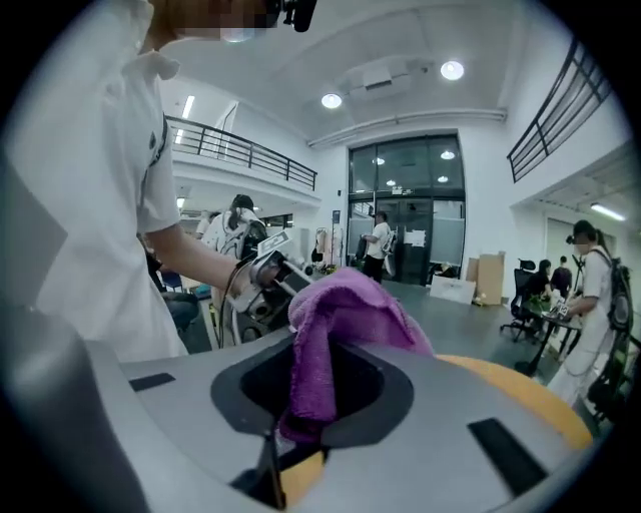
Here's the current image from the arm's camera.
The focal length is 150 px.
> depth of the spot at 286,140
4.79 m
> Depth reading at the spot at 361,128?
4.38 m
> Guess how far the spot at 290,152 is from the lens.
5.02 m
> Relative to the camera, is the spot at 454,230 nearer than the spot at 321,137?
yes
